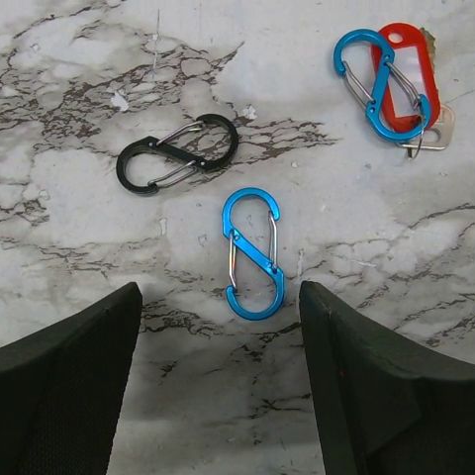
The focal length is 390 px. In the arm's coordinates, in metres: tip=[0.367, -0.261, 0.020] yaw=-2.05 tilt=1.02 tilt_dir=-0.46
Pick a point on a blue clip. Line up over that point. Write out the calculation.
Blue clip: at (238, 241)
Where the gripper would land: (221, 291)
Offset right in the picture ≈ 0.008 m
Offset up in the picture ≈ 0.020 m
Picture right, in the arm's axes = (cos(yaw), sin(yaw)) = (cos(-2.05), sin(-2.05)) = (-0.461, -0.887)
Picture up, in the arm's axes = (-sin(yaw), cos(yaw)) = (0.887, -0.461)
Move = offset right × picture right + offset up × picture up = 0.008 × (-0.461, -0.887) + 0.020 × (0.887, -0.461) = (0.014, -0.016) m
Goal = tip + move = (0.367, -0.261) + (0.014, -0.016) = (0.381, -0.277) m
Distance to move = √(0.014² + (-0.016)²) = 0.021 m
Lined up already (within 0.02 m)? 0.021 ≥ 0.02, so no
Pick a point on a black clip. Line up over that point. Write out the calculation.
Black clip: at (150, 143)
Where the gripper would land: (221, 291)
Offset right in the picture ≈ -0.028 m
Offset up in the picture ≈ 0.060 m
Picture right, in the arm's axes = (cos(yaw), sin(yaw)) = (cos(-2.05), sin(-2.05)) = (-0.461, -0.887)
Picture up, in the arm's axes = (-sin(yaw), cos(yaw)) = (0.887, -0.461)
Move = offset right × picture right + offset up × picture up = -0.028 × (-0.461, -0.887) + 0.060 × (0.887, -0.461) = (0.066, -0.003) m
Goal = tip + move = (0.367, -0.261) + (0.066, -0.003) = (0.433, -0.264) m
Distance to move = √(0.066² + (-0.003)²) = 0.066 m
Lined up already (within 0.02 m)? 0.066 ≥ 0.02, so no
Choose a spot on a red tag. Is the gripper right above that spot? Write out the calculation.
Red tag: at (406, 39)
Where the gripper would land: (221, 291)
Offset right in the picture ≈ 0.078 m
Offset up in the picture ≈ 0.105 m
Picture right, in the arm's axes = (cos(yaw), sin(yaw)) = (cos(-2.05), sin(-2.05)) = (-0.461, -0.887)
Picture up, in the arm's axes = (-sin(yaw), cos(yaw)) = (0.887, -0.461)
Move = offset right × picture right + offset up × picture up = 0.078 × (-0.461, -0.887) + 0.105 × (0.887, -0.461) = (0.057, -0.118) m
Goal = tip + move = (0.367, -0.261) + (0.057, -0.118) = (0.424, -0.379) m
Distance to move = √(0.057² + (-0.118)²) = 0.131 m
Lined up (within 0.02 m)? 0.131 ≥ 0.02, so no
